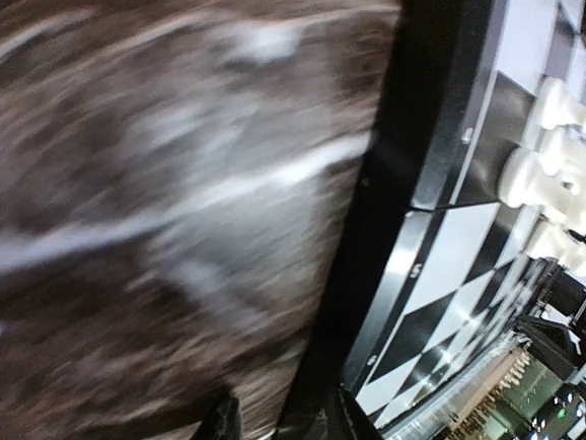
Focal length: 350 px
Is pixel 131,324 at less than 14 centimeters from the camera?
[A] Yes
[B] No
A

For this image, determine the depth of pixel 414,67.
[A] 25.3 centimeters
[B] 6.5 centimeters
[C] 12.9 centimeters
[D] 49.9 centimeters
B

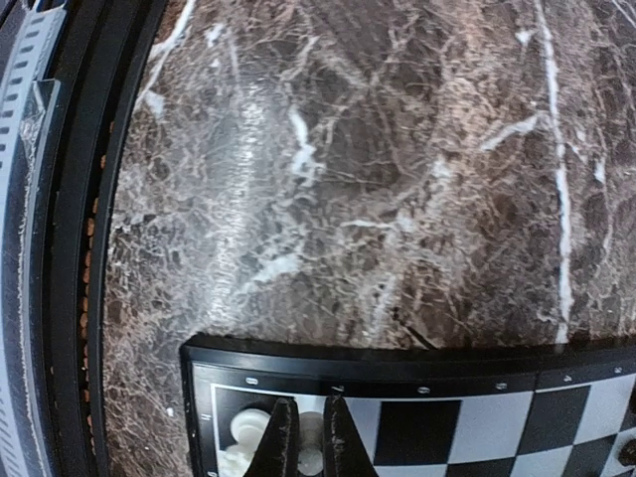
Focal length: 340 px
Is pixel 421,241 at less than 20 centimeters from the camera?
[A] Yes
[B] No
A

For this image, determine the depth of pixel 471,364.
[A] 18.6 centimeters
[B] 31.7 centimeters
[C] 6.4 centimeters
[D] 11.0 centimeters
D

